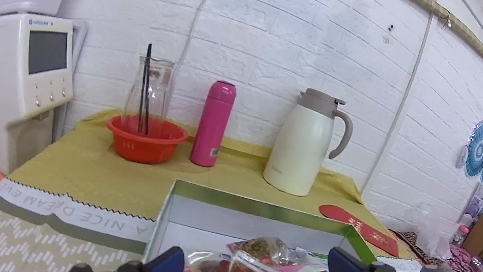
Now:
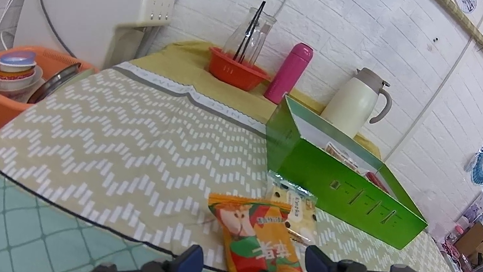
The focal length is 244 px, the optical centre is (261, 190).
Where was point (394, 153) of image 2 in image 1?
[372, 177]
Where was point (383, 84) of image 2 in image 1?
[337, 103]
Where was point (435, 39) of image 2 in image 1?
[390, 27]
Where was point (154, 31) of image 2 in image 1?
[62, 110]
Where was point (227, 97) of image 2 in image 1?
[119, 191]
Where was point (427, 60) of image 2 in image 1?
[386, 55]
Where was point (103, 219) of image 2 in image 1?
out of view
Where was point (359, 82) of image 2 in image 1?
[305, 110]
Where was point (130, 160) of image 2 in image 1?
out of view
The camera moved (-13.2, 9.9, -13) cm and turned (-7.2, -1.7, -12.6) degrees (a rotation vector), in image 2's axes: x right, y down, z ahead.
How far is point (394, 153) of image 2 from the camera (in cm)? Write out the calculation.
Match in image 1: (372, 177)
Lens distortion: too large to triangulate
Depth ~ 89.0 cm
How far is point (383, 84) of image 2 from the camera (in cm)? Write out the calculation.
Match in image 1: (337, 103)
Lens distortion: too large to triangulate
Depth ~ 63.3 cm
